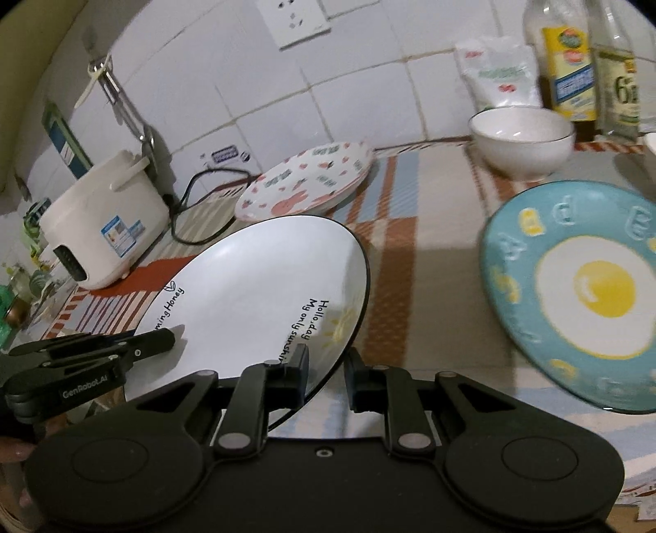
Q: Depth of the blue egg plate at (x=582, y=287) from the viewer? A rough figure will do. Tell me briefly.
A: Close to 6 inches.
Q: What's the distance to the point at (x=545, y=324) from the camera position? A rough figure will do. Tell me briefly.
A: 6 inches.
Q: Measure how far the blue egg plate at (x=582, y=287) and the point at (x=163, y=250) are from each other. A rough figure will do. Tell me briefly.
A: ~23 inches
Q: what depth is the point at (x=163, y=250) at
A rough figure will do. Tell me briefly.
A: Roughly 20 inches from the viewpoint.
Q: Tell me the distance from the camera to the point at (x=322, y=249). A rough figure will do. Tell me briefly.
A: Somewhere near 8 inches.
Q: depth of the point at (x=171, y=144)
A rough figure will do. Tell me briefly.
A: 21 inches from the camera.
